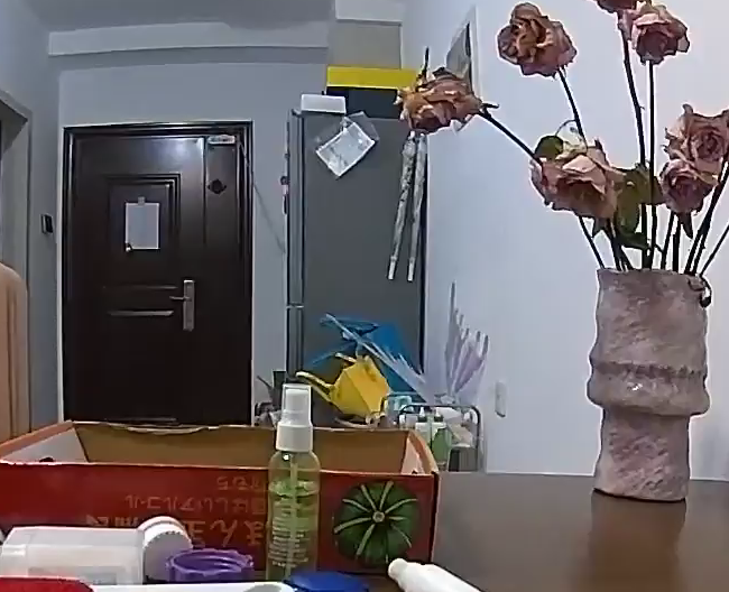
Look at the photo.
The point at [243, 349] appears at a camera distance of 517.2 centimetres.
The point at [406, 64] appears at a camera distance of 394.0 centimetres.
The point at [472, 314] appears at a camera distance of 264.8 centimetres.
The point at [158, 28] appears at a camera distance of 492.1 centimetres.
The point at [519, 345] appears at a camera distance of 215.0 centimetres.
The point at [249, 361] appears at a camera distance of 517.5 centimetres.
